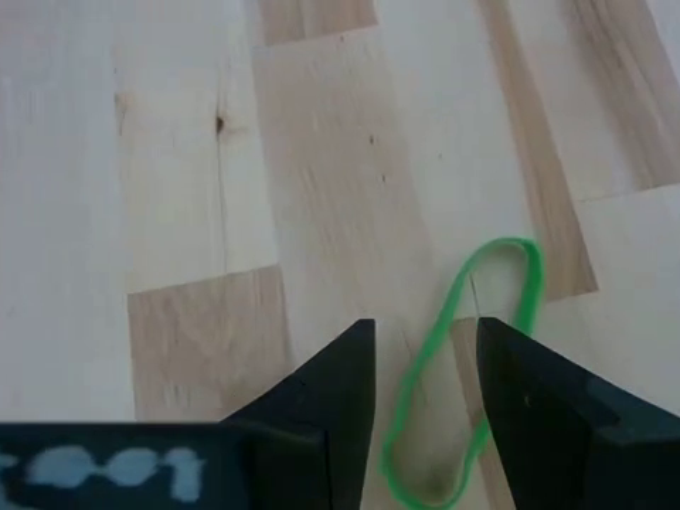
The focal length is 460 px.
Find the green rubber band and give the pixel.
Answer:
(459, 371)

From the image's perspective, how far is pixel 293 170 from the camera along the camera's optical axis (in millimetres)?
144

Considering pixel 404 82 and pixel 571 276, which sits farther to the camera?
pixel 404 82

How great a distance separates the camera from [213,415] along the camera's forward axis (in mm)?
129

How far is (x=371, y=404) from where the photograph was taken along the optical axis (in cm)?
9.2

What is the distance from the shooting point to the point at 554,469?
0.066m

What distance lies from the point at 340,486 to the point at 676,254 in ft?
0.379

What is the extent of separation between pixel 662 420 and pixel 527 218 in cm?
8.1

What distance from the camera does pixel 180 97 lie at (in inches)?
6.15

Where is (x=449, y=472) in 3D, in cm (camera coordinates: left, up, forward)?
(-2.9, -5.7, 11.6)

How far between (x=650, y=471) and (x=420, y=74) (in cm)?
12.9

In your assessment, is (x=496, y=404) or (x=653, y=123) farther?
(x=653, y=123)

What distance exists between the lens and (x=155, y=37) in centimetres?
16.4

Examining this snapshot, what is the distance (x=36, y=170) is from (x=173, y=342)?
75mm

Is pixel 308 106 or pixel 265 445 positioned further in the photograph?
pixel 308 106

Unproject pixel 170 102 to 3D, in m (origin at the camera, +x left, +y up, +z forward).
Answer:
(0.055, 0.050, 0.156)

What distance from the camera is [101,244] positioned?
0.483ft

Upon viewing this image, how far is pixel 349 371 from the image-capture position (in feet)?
0.253
